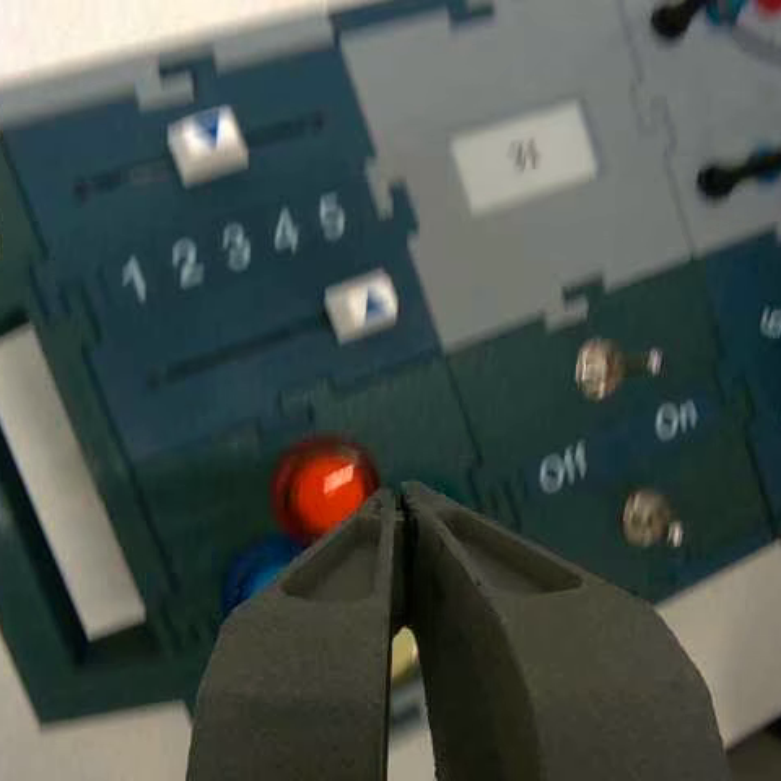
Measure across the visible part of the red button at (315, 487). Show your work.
Actual span ≈ 3.2 cm
Edges: (280, 523), (356, 447)
Span in pixels = sqrt((356 - 280)^2 + (523 - 447)^2) = 107 px
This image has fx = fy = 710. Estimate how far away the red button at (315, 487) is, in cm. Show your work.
Depth = focal length * actual span / span in pixels = 710 * 3.2 / 107 = 21.2 cm
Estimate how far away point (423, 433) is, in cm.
22.4
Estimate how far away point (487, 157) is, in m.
0.229
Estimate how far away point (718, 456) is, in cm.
25.3
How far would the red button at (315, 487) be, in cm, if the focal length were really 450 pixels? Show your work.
Depth = focal length * actual span / span in pixels = 450 * 3.2 / 107 = 13.5 cm
